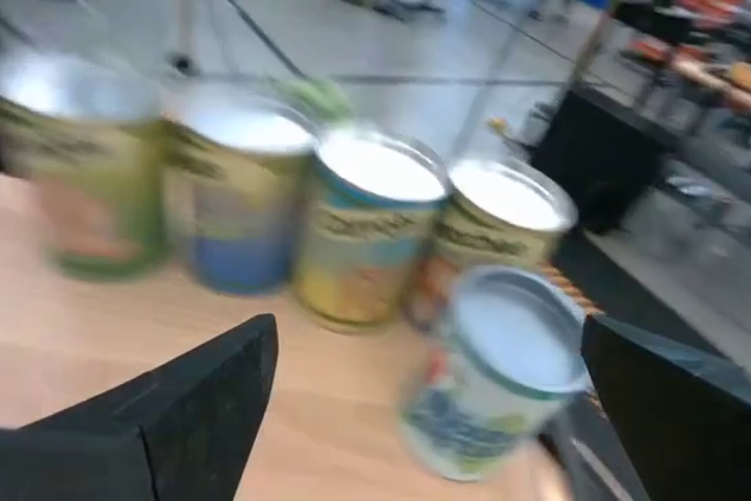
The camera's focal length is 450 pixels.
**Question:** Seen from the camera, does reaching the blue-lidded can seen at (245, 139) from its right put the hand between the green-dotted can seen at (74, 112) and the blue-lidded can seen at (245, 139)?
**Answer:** no

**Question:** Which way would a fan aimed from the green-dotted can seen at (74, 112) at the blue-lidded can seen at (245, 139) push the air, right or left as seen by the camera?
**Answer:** right

